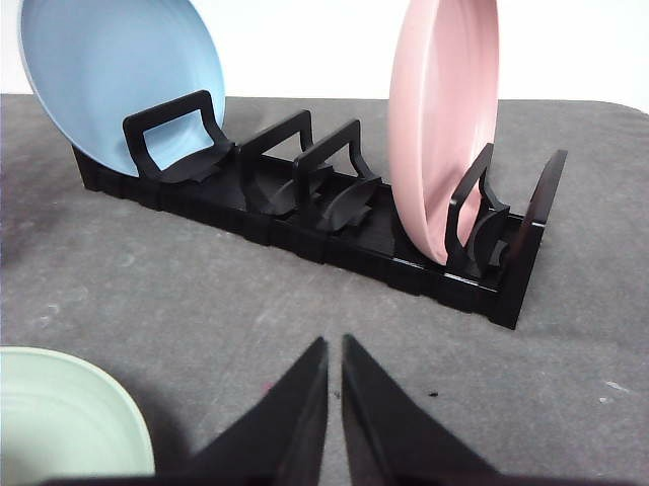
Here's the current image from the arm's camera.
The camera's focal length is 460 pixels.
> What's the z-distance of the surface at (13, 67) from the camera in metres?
about 0.677m
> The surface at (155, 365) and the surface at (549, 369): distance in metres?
about 0.226m
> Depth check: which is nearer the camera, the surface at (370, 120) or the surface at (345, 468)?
the surface at (345, 468)
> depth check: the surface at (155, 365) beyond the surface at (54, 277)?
no
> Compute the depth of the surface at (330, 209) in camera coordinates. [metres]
about 0.369m
